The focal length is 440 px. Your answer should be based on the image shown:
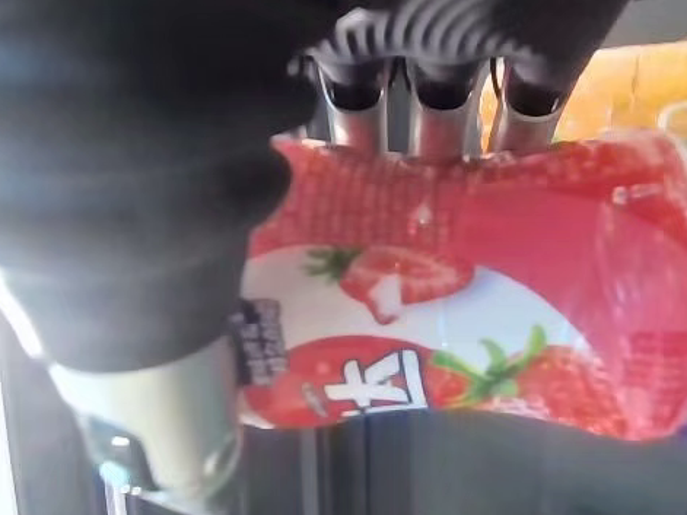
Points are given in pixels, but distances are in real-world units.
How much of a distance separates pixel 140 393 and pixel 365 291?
41 mm

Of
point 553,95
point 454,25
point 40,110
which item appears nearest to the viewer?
point 40,110

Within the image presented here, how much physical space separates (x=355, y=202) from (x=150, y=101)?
48 mm

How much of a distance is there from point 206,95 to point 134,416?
0.047 meters

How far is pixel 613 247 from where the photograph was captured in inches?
2.95

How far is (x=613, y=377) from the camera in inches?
3.04

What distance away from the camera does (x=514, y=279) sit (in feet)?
0.261

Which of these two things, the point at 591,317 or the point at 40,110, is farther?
the point at 591,317

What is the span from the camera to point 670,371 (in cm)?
7.3

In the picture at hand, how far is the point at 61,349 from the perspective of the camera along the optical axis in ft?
0.192

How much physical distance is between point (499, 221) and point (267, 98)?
0.161ft

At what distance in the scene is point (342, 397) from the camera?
0.291 ft

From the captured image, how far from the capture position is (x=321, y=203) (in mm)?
87

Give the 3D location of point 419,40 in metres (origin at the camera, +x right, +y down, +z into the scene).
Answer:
(0.012, -0.034, 0.069)

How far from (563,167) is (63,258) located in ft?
0.264

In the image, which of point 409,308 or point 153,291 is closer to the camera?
point 153,291

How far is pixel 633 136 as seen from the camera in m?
0.080

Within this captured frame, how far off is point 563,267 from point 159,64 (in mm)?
70

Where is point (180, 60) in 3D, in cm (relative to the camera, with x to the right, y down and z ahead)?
(-1.5, -1.8, 4.3)

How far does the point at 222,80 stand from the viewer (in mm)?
46

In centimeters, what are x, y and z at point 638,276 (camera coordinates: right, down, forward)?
(5.1, 0.3, 7.3)

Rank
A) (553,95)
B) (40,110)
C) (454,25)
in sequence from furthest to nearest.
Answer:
(553,95)
(454,25)
(40,110)
